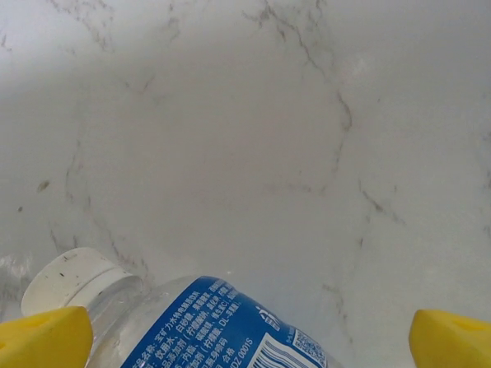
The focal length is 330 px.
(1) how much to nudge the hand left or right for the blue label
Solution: left 0.9cm
